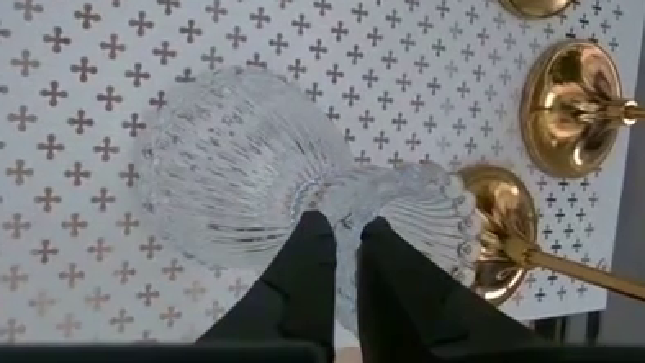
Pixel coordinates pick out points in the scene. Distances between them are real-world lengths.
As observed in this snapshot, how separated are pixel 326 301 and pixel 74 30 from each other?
0.119m

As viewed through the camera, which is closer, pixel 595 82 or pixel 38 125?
pixel 38 125

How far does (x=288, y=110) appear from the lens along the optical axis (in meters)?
0.175

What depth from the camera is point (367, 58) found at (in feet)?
0.635

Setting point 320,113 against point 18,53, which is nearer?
point 18,53

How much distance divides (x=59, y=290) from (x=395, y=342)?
12.4cm

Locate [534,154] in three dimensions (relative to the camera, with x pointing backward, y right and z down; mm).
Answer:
(-243, 95, -12)

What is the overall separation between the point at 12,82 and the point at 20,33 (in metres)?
0.014

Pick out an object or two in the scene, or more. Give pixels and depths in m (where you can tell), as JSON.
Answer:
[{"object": "white board", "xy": [48, 44], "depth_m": 0.143}, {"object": "glass holder", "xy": [257, 177]}]

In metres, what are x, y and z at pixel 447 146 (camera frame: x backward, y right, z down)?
(-0.219, 0.051, -0.015)

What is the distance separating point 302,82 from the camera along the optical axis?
182 millimetres

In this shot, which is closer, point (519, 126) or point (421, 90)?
point (421, 90)

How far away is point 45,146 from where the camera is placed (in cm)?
14.7

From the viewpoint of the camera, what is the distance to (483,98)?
8.83 inches

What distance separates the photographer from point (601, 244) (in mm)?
277

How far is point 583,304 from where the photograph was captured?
0.914ft

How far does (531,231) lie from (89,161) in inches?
7.36

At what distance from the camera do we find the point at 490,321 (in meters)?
0.065
